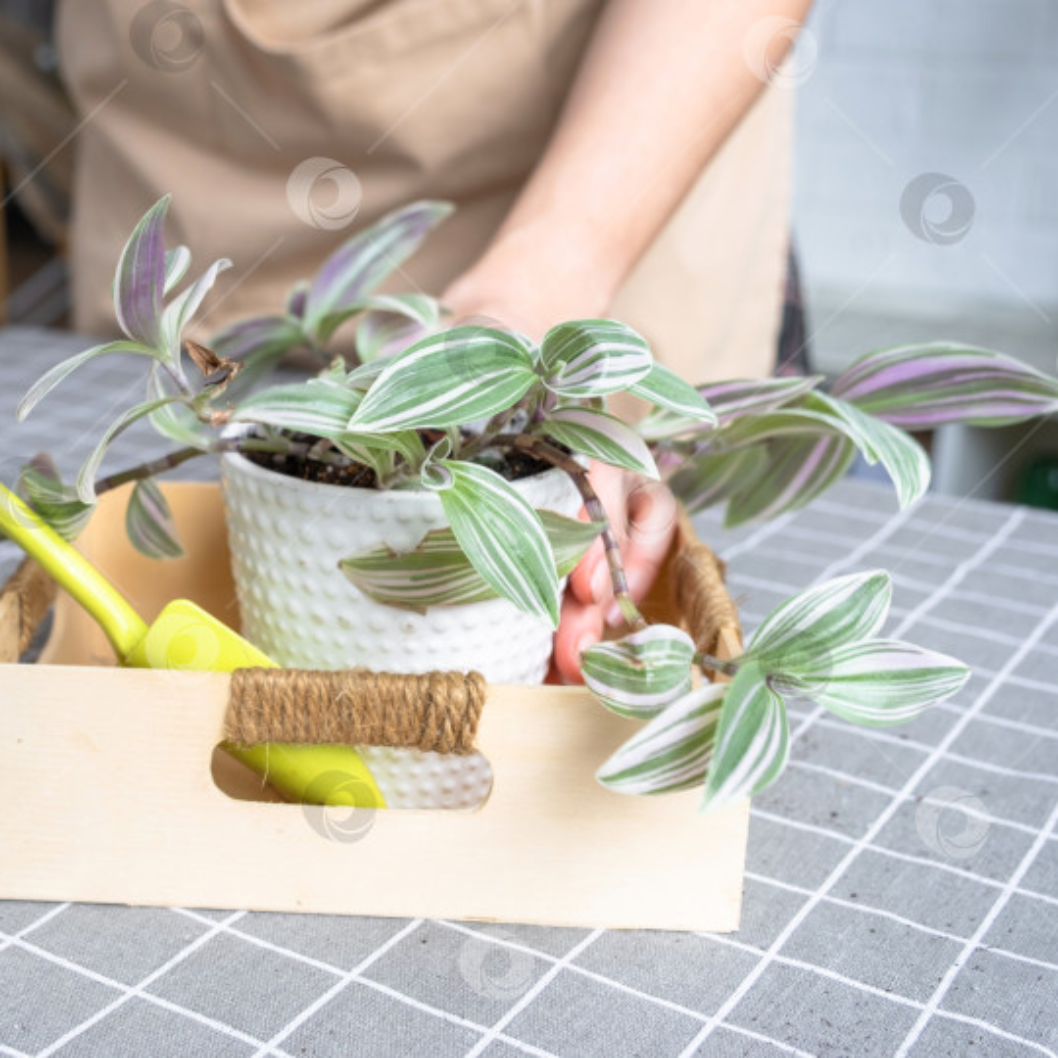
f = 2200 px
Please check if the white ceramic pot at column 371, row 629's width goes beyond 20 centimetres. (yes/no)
no
